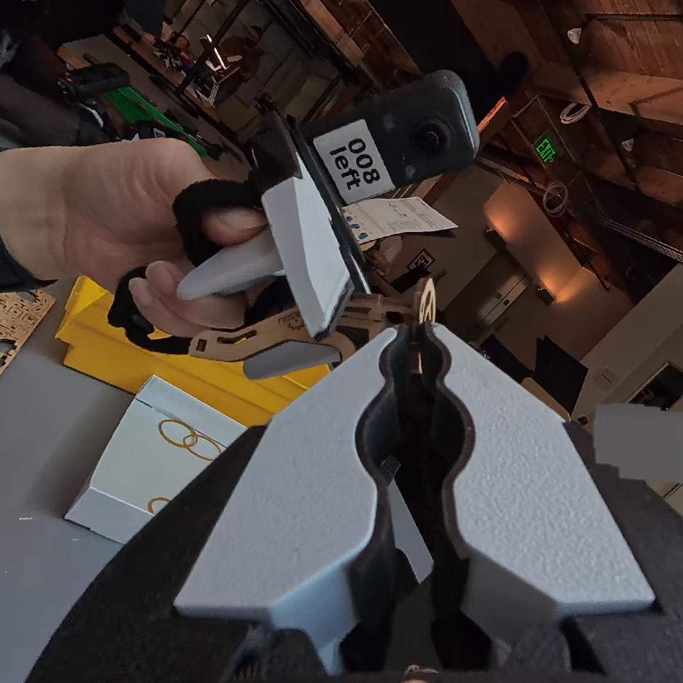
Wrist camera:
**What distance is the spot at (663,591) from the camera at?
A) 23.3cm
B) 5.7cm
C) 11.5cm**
B

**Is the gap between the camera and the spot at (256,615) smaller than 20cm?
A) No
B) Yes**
B

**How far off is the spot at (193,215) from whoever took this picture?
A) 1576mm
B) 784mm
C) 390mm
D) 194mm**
D

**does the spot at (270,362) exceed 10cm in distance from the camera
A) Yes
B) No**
A

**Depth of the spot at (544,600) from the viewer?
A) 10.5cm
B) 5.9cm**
B

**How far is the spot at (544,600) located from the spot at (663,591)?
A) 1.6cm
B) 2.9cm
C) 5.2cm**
A

